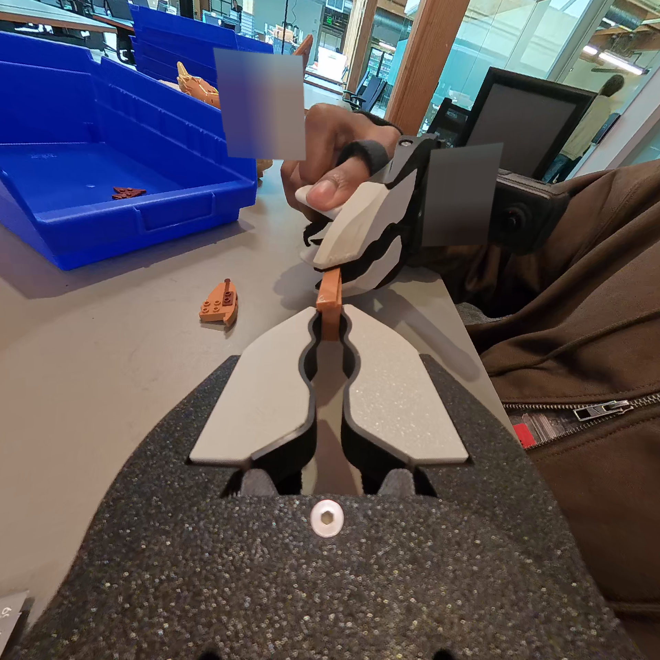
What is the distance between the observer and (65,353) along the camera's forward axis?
17.4 centimetres

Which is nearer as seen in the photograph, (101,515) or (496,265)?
(101,515)

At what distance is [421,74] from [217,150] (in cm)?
154.1

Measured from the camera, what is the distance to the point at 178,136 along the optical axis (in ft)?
1.111

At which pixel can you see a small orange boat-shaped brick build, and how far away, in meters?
[218,303], 0.222 meters

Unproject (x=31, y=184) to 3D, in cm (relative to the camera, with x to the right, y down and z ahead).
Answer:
(-31.0, -15.1, 28.7)

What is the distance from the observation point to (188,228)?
28.3 cm

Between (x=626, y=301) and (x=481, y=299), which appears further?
(x=481, y=299)

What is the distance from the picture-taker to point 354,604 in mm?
40

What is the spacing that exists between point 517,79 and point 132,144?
0.848m

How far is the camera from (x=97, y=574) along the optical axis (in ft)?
0.152

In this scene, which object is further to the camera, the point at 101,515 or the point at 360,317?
the point at 360,317

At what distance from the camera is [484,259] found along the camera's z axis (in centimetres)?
39.2

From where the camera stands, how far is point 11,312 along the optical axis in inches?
7.25

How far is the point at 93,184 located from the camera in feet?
1.046

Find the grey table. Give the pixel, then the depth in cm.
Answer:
(107, 357), 18.0 cm

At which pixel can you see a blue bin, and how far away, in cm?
[107, 228], 21.2 cm

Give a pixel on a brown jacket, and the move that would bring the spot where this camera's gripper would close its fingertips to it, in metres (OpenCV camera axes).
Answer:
[589, 321], offset (0.242, 0.002, 0.114)

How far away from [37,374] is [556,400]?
380 mm

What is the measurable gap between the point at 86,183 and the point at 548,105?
0.947m

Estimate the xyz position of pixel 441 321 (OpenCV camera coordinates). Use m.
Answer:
(0.124, -0.010, 0.306)
